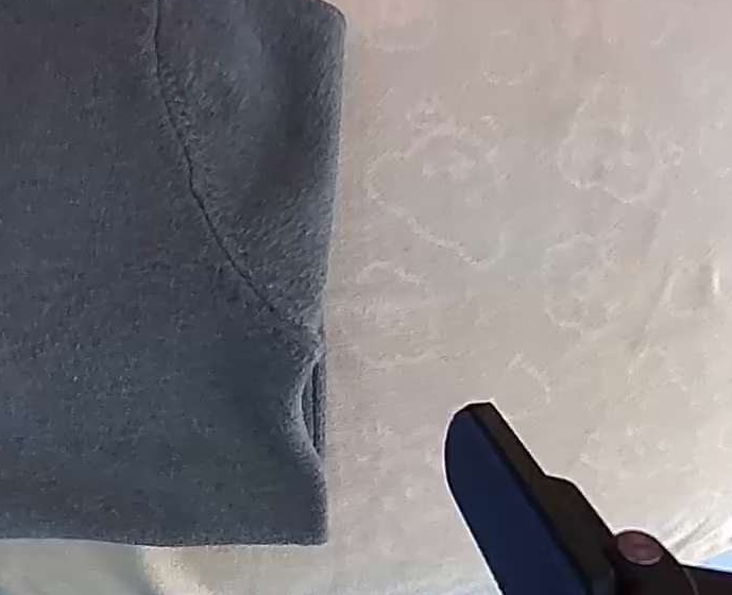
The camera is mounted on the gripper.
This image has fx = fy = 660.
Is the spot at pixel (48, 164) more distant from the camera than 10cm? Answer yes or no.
Yes
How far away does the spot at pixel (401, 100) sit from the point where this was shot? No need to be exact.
33cm
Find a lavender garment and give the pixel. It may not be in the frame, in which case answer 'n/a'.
n/a
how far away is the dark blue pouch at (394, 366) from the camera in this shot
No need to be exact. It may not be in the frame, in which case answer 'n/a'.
n/a
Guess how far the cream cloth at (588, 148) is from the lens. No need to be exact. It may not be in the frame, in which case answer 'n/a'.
34cm
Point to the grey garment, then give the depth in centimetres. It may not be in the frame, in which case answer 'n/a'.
(101, 243), 25cm
